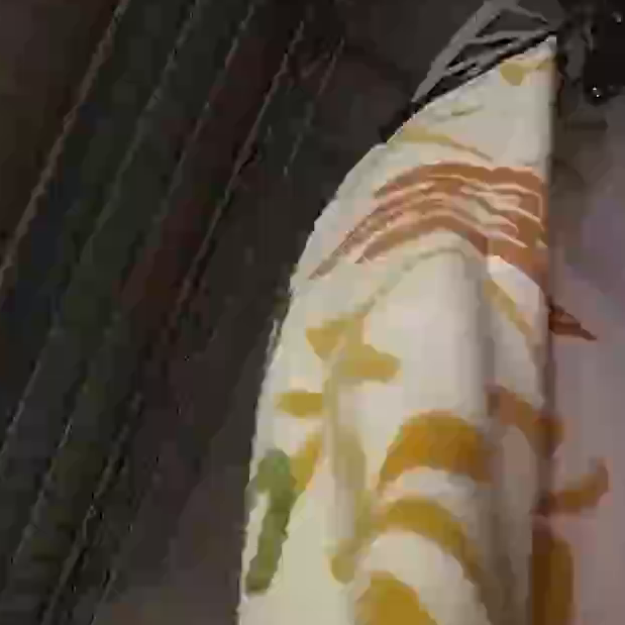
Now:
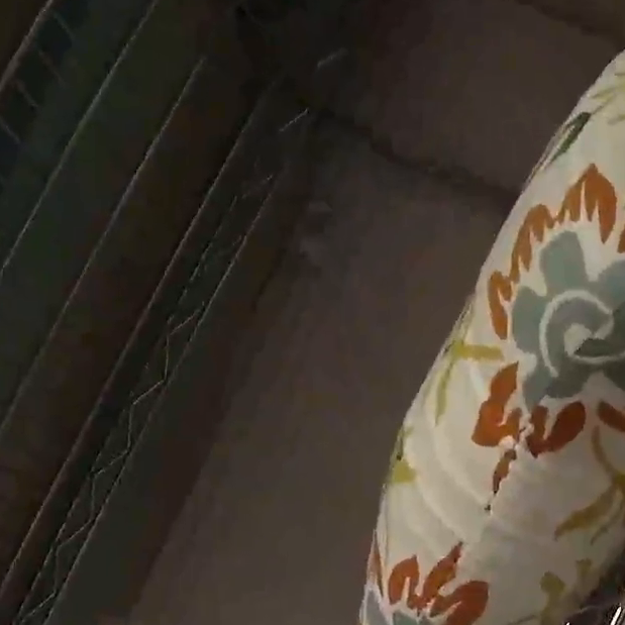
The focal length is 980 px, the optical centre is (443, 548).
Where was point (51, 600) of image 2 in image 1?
[104, 583]
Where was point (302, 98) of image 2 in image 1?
[321, 34]
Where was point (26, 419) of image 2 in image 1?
[86, 417]
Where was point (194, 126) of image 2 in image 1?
[233, 87]
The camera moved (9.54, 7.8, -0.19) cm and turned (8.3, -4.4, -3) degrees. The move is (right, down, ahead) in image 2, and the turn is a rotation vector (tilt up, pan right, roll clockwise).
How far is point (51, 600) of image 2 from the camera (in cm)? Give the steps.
Match in image 1: (104, 583)
Lens distortion: too large to triangulate
Depth ≈ 71.8 cm
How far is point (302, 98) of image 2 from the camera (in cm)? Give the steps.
Match in image 1: (321, 34)
Lens distortion: too large to triangulate
Depth ≈ 75.8 cm
